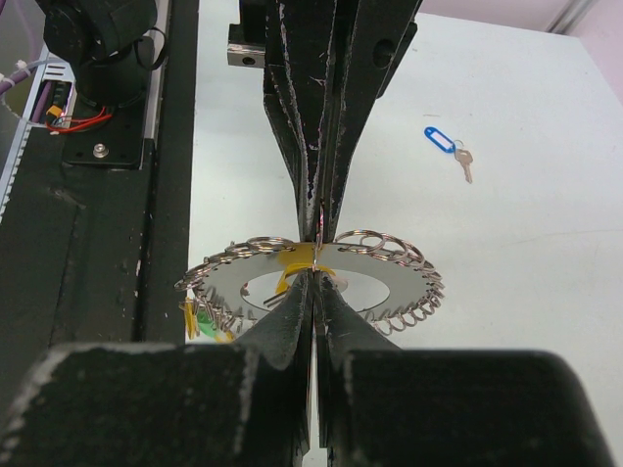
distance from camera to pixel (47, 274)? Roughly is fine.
0.32m.
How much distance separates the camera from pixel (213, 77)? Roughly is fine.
0.48m.
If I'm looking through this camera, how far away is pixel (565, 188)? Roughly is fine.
0.52m.
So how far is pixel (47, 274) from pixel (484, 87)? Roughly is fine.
0.62m.
